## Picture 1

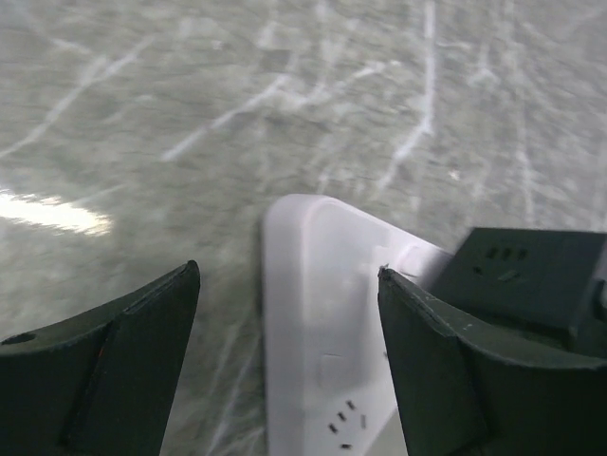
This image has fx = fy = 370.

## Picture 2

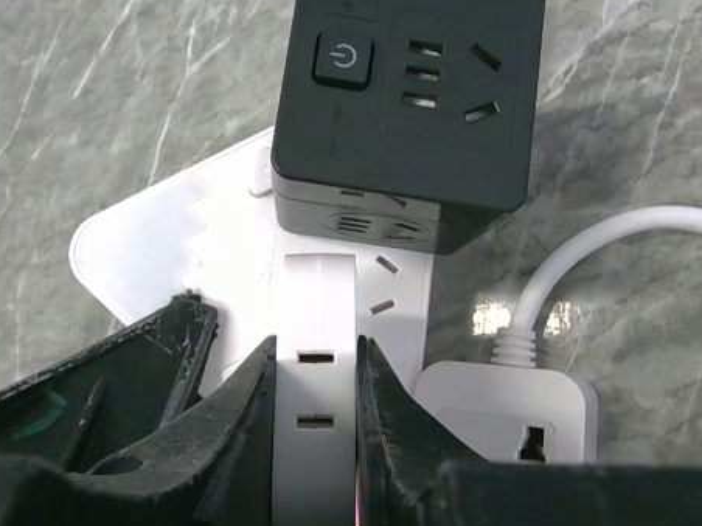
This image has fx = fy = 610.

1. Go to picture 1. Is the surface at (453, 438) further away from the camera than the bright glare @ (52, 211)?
Nope.
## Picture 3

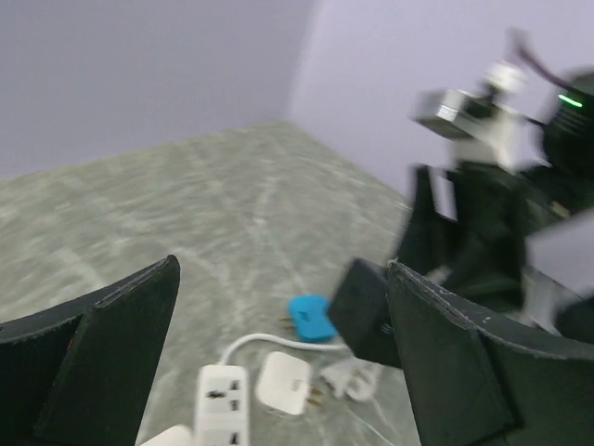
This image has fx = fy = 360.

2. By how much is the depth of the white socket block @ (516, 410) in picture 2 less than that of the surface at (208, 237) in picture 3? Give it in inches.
15.1 inches.
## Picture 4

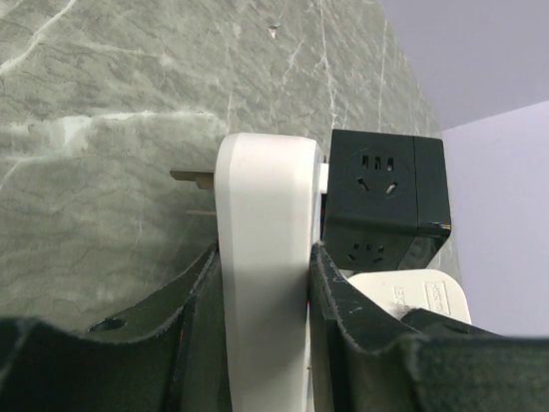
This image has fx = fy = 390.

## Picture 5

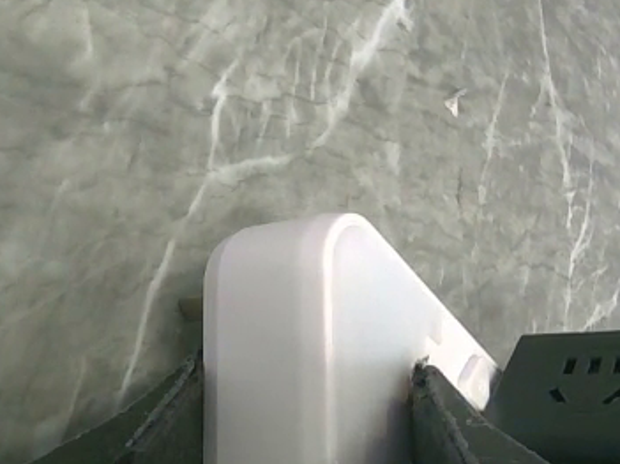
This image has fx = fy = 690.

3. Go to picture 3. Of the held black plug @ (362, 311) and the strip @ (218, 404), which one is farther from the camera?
The strip.
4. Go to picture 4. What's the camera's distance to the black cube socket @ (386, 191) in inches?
7.3 inches.
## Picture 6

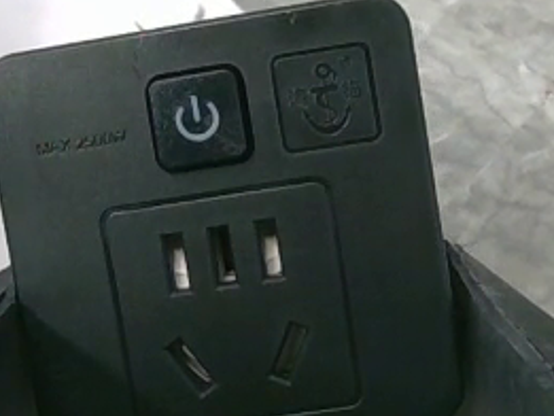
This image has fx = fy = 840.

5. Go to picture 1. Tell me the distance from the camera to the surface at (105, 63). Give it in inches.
6.4 inches.
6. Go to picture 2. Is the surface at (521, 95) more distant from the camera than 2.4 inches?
Yep.
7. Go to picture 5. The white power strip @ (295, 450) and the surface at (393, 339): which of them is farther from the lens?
The surface at (393, 339).
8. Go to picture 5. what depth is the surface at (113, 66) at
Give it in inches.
6.5 inches.
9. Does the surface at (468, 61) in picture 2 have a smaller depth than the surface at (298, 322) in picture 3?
Yep.
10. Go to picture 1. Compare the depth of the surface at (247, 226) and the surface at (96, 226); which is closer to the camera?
The surface at (96, 226).
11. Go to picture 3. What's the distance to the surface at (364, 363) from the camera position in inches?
16.6 inches.
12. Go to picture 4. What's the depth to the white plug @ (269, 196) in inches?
4.6 inches.
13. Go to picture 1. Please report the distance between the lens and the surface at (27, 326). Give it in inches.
5.6 inches.
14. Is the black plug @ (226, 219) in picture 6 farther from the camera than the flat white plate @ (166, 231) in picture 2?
Nope.
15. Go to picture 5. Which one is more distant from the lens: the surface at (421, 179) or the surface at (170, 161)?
The surface at (421, 179).
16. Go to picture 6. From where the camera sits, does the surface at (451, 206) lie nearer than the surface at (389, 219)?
Nope.
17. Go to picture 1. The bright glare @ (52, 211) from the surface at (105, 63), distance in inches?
2.7 inches.
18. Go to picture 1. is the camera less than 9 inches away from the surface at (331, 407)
Yep.
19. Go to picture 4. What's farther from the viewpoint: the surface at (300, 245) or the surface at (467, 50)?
The surface at (467, 50).
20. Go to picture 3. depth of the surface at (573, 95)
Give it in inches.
10.1 inches.
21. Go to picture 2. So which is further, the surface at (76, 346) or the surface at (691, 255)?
The surface at (76, 346).
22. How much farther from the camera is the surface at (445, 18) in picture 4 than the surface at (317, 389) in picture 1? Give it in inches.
17.5 inches.
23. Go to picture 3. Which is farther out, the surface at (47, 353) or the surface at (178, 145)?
The surface at (178, 145).
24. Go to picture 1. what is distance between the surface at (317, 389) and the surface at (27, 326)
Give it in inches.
4.6 inches.
